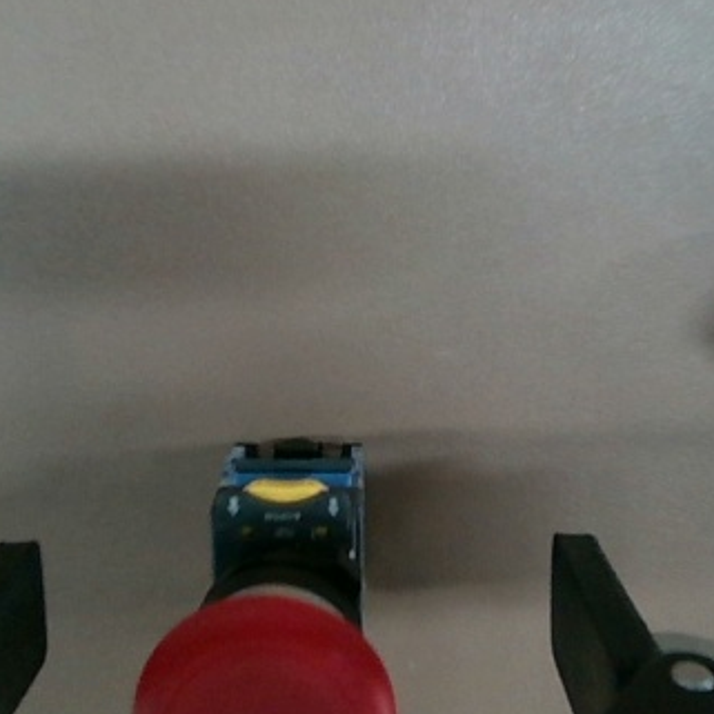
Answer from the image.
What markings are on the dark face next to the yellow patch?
It has small pale arrows pointing down on either side, with some tiny blurry lettering between them.
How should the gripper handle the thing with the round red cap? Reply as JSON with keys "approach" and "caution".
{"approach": "centre the jaws on the body and close slowly from both sides", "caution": "avoid pressing or twisting the red cap"}
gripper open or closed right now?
Open, jaws apart
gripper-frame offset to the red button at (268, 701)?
Left: 2 millimetres, then down: 3 millimetres, then back: 40 millimetres.
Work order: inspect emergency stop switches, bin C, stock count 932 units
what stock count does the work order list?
The work order lists a stock count of 932 units.
